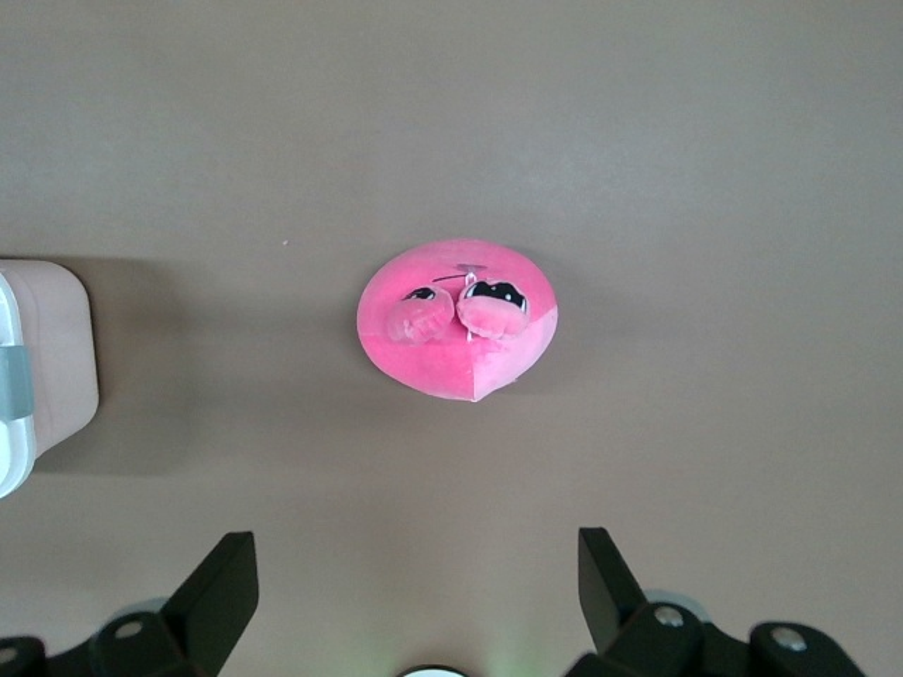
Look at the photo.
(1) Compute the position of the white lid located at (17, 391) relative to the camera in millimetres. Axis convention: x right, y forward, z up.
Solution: (-388, 479, -45)
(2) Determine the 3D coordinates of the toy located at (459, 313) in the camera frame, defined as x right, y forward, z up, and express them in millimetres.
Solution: (3, 427, 21)
